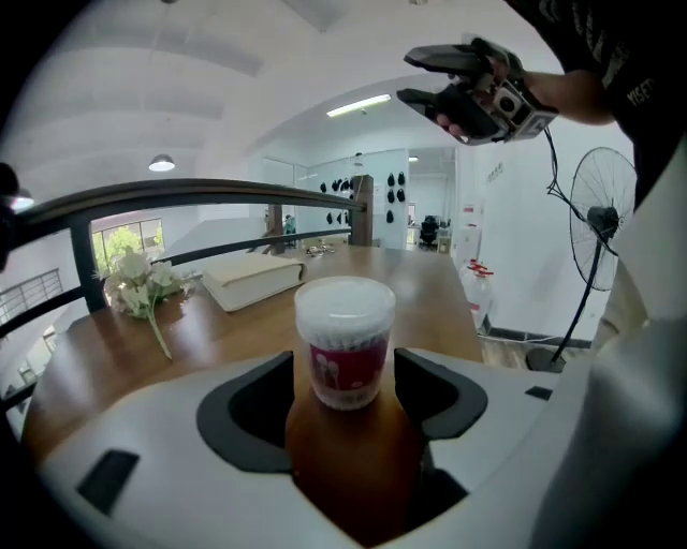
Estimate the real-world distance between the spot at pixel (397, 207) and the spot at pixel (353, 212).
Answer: approx 210.2 cm
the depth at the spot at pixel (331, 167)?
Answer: 339.1 cm from the camera.
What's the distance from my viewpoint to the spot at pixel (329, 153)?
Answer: 325.2 cm.
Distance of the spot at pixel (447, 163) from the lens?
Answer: 420.4 cm or so.
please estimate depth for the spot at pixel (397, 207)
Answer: I'd say 295.7 cm.
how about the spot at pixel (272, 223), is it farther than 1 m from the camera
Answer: yes
